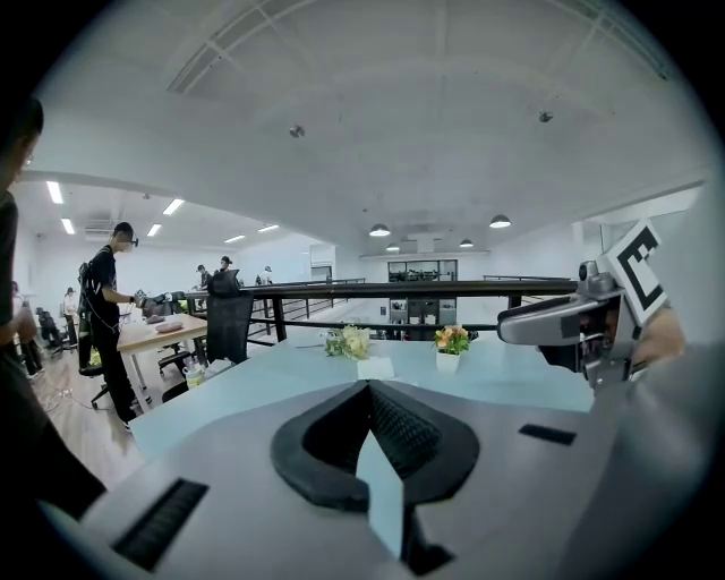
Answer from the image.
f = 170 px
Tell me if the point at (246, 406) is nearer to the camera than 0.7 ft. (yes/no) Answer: no
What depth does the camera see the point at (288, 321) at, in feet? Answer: Depth: 3.5 ft.
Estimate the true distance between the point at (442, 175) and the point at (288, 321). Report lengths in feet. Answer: They're about 13.7 ft apart.
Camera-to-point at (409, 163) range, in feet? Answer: Close to 9.6 ft.
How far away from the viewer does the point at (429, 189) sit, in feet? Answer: It's roughly 12.4 ft from the lens.
